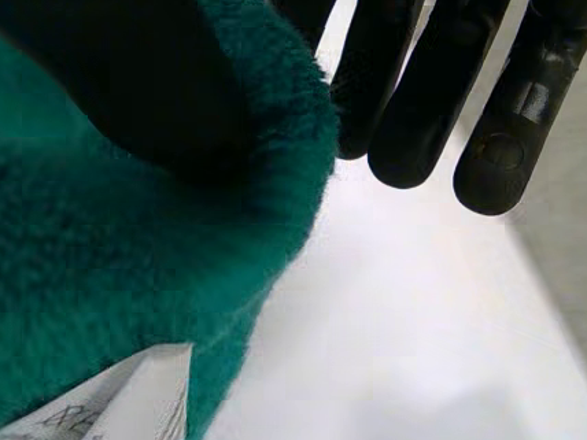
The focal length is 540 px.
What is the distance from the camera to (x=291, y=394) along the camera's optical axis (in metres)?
0.291

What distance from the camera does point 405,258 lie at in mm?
385

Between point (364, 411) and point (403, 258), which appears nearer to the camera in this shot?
point (364, 411)

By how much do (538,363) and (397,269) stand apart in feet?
0.532

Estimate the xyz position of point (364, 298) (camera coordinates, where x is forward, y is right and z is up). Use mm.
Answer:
(346, 46, -50)

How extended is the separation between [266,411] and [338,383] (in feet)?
0.164

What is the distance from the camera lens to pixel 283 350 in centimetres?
29.8

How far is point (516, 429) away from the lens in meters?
0.382

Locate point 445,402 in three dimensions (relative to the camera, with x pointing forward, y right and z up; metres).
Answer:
(0.351, 0.099, -0.119)

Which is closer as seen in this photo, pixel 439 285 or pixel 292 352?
pixel 292 352

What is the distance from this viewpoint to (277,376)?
0.951ft

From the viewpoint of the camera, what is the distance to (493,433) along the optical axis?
0.366 metres

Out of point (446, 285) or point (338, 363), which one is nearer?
point (338, 363)

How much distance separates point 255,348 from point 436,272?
0.171 metres

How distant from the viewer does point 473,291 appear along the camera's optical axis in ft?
1.373

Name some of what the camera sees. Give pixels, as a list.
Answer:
- towel (15, 287)

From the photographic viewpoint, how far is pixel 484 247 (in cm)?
45.4

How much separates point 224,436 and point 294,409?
0.043m
